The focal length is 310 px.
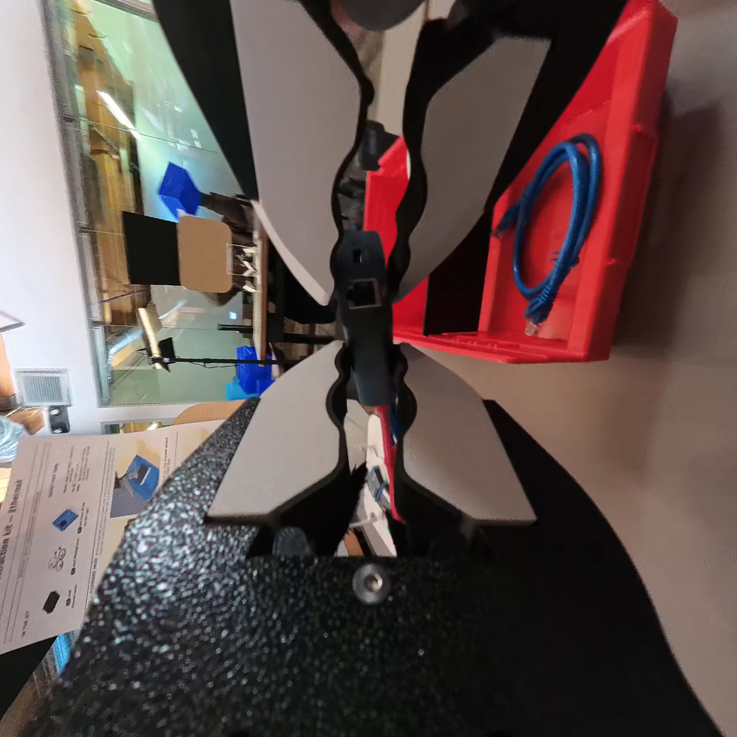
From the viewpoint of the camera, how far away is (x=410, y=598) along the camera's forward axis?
4.8 centimetres

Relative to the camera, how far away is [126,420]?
3.57 meters

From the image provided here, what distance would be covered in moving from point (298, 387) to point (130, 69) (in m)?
4.45

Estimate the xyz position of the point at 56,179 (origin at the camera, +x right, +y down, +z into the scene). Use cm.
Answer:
(-281.9, -171.0, 279.1)

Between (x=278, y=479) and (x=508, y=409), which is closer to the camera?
(x=278, y=479)

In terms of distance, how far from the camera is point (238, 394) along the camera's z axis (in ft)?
7.15

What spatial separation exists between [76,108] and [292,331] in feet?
9.01

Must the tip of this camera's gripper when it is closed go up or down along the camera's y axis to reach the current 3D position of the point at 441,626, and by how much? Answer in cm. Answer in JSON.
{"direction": "down", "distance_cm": 4.7}

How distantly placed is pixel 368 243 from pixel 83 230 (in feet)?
13.89

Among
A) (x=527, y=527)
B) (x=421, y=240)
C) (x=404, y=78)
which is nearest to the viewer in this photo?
(x=527, y=527)

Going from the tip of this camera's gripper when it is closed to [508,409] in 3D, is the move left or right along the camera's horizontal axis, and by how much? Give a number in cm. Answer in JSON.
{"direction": "right", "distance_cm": 14.8}

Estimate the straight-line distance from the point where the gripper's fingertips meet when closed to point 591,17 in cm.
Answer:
11.2

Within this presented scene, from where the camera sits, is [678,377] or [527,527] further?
[678,377]

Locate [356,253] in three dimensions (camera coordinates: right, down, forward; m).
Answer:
(-0.005, -0.046, 0.122)

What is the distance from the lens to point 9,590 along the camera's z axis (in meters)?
0.42

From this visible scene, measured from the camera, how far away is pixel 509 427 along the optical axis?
0.09 meters

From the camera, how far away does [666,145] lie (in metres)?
0.21

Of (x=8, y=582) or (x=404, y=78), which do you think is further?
(x=404, y=78)

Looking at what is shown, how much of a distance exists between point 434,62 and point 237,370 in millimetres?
2504

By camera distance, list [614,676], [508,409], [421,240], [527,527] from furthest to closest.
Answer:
1. [508,409]
2. [421,240]
3. [527,527]
4. [614,676]

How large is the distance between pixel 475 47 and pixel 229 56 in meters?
0.05

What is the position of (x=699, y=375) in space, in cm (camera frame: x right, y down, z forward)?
(20.6, 0.4, 19.2)

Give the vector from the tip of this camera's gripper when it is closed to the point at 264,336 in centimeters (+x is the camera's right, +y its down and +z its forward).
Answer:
(-57.5, -16.8, 156.9)

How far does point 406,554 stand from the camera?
1.541 ft

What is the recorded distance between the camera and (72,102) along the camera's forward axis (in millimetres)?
2760

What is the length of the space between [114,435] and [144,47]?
4.14 metres

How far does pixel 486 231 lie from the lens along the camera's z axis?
12.99 inches
